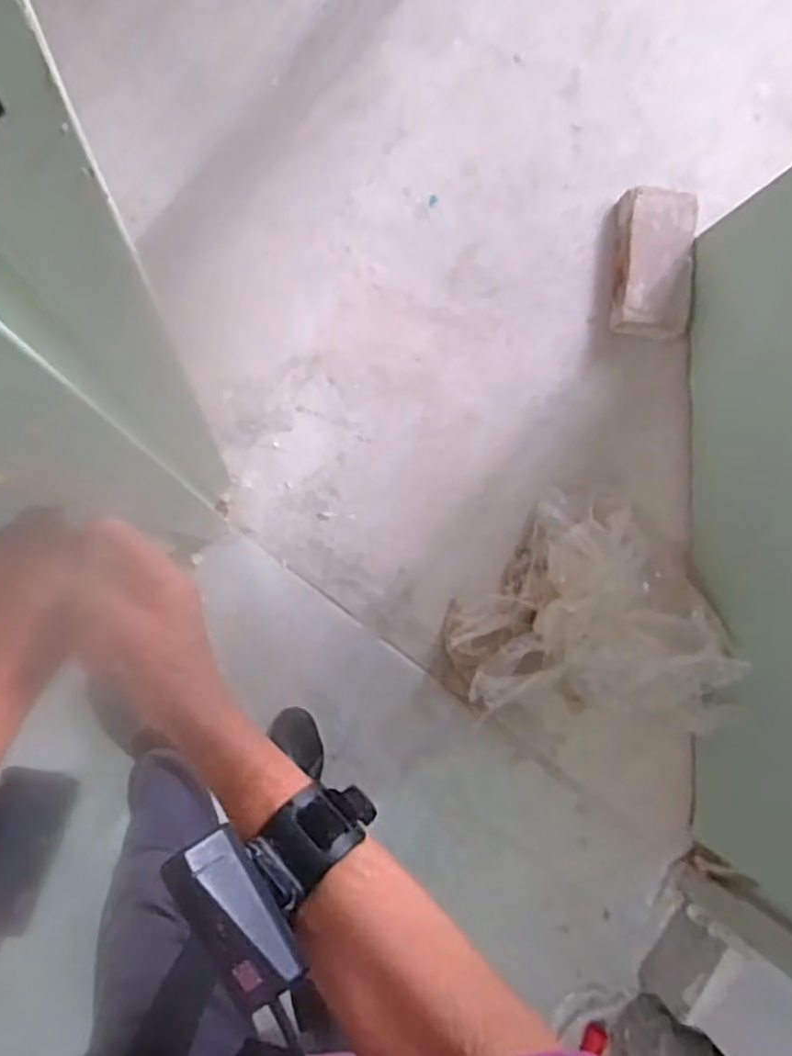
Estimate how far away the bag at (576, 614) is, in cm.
105.2
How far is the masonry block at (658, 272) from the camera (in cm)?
116.0
